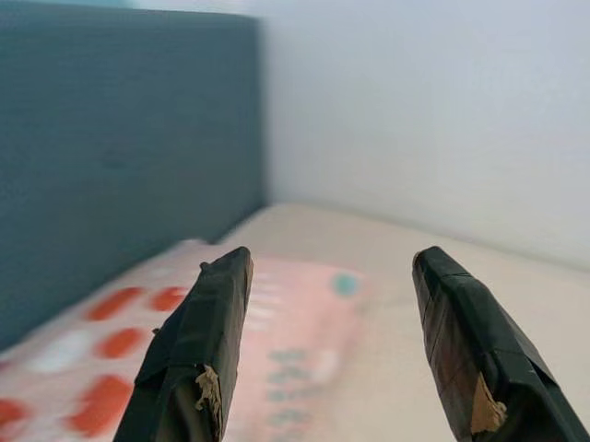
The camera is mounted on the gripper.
Q1. depth from camera for the spot at pixel [337, 95]
In cm, please. No need to be exact.
A1. 81

Q2. depth from camera for the spot at pixel [459, 393]
In cm, please. No need to be exact.
A2. 7

Q3. depth from camera for the spot at pixel [253, 212]
In cm, please. No need to be exact.
A3. 91

Q4. depth from camera for the spot at pixel [371, 169]
In cm, please. No need to be exact.
A4. 84

Q5. depth from camera for the spot at pixel [501, 361]
In cm, please. No need to be exact.
A5. 6

Q6. depth from camera for the spot at pixel [97, 420]
In cm, please. No need to be exact.
A6. 31

Q7. Estimate how far from the lens the spot at pixel [317, 284] is. In cm, please. No need to be exact.
A7. 50

Q8. I'd like to know the distance between the spot at pixel [337, 95] and the spot at pixel [317, 284]. In cm, please. No need to be exact.
A8. 48

